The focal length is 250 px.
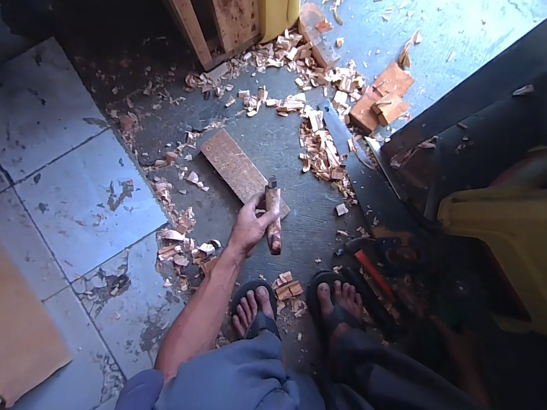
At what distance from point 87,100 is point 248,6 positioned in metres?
0.47

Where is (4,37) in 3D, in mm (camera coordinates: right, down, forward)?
(-693, -432, 637)

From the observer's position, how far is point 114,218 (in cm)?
62.9

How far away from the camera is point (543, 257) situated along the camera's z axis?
1.456 ft

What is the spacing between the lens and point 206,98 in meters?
0.66

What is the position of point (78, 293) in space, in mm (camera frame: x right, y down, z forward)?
(-484, 221, 614)

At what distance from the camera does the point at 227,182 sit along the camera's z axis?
0.62m

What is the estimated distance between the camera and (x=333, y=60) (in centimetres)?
63.1

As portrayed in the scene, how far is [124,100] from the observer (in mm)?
657

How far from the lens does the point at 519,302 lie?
529mm

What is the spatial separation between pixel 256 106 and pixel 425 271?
2.035 ft

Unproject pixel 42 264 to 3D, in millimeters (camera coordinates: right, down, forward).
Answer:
(-577, 148, 616)

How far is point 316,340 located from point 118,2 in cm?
102.4

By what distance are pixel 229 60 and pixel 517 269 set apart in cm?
80.5

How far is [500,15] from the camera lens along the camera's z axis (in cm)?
66.5

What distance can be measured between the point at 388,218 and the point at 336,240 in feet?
0.47

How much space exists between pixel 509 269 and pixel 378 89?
491 mm

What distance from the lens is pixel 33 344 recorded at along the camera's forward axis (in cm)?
52.1
